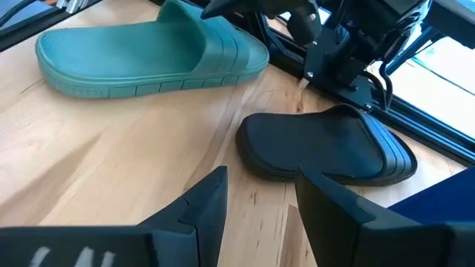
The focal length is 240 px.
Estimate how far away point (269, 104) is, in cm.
35.8
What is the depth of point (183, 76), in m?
0.28
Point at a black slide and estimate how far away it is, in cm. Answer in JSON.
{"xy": [326, 144], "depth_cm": 30.2}
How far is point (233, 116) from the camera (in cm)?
31.6
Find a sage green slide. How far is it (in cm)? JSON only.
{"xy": [148, 48], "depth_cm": 29.5}
